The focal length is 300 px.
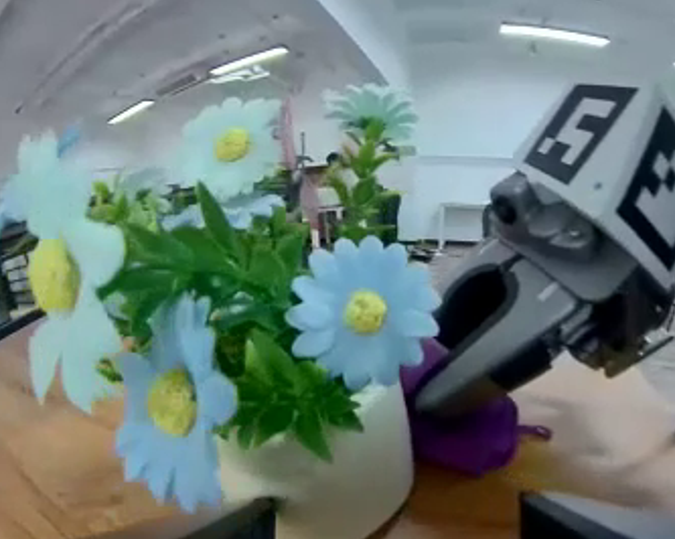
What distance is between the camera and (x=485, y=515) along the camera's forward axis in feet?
0.360

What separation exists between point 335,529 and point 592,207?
0.541 feet

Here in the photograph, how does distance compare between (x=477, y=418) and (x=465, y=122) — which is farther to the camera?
(x=465, y=122)

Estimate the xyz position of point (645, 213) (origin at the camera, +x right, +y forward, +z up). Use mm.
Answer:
(119, 88, 30)

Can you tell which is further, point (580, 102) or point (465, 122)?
point (465, 122)

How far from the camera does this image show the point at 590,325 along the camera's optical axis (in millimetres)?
115

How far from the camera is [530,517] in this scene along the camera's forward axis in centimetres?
5.4

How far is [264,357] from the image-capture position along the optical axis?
0.083 meters

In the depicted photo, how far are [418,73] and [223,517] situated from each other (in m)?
5.130

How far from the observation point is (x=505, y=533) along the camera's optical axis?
9.7 cm

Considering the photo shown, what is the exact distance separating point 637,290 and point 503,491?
12.6cm

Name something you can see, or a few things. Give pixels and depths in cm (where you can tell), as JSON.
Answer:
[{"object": "purple cloth", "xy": [469, 432], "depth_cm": 13.9}, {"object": "potted plant", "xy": [325, 469]}]

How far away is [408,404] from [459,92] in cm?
496.2

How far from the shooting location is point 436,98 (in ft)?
13.607

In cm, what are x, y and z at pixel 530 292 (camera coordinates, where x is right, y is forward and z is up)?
(9.1, 12.9, -0.8)

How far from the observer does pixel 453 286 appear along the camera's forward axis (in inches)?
7.22

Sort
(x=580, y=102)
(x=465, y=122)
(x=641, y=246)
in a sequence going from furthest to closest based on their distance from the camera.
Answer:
1. (x=465, y=122)
2. (x=580, y=102)
3. (x=641, y=246)

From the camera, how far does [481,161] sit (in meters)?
4.165
